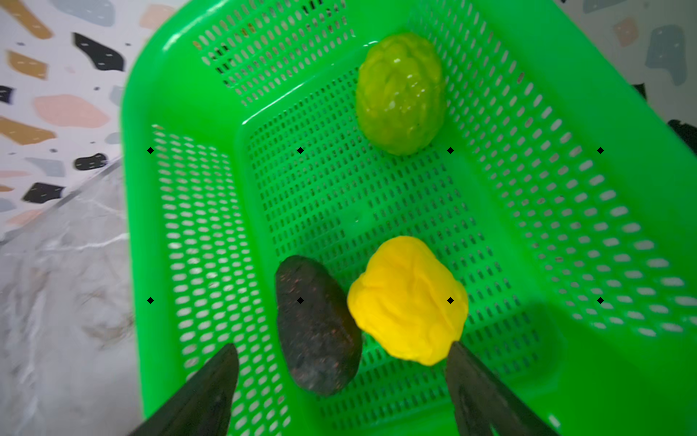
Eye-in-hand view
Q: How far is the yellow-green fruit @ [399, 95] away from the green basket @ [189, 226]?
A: 6.9 inches
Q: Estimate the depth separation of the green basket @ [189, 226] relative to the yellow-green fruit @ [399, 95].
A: 1.1 inches
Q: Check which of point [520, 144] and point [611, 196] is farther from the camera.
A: Point [520, 144]
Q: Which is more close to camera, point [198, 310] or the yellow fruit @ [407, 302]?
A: The yellow fruit @ [407, 302]
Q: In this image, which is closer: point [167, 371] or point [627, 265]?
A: Point [627, 265]
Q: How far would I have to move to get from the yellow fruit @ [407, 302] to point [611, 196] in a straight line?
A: 3.9 inches
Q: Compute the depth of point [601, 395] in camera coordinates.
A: 5.1 inches
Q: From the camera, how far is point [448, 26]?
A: 6.4 inches
